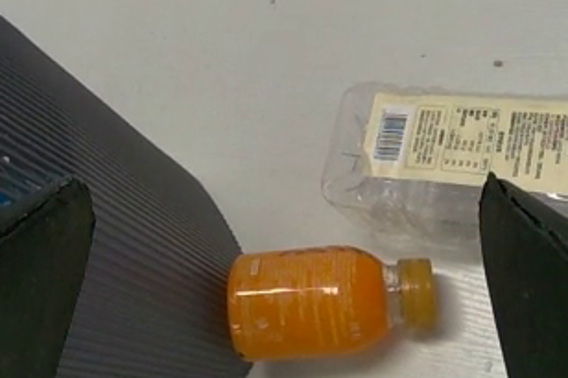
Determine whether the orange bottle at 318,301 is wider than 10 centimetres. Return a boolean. false
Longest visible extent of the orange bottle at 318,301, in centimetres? about 11.5 centimetres
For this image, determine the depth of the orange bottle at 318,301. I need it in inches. about 15.7 inches
